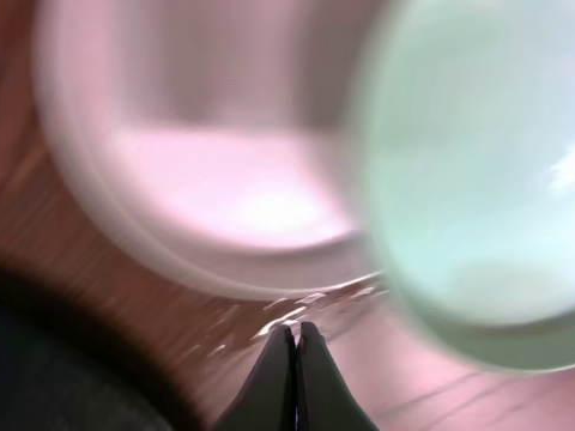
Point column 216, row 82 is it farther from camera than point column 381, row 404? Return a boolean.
False
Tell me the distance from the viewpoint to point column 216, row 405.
By my estimate, point column 216, row 405 is 206 mm from the camera.
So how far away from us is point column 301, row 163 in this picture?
Relative to the camera, point column 301, row 163 sits at a depth of 180 mm.
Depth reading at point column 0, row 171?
Point column 0, row 171 lies at roughly 187 mm from the camera.
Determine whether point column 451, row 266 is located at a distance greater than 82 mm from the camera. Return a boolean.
True
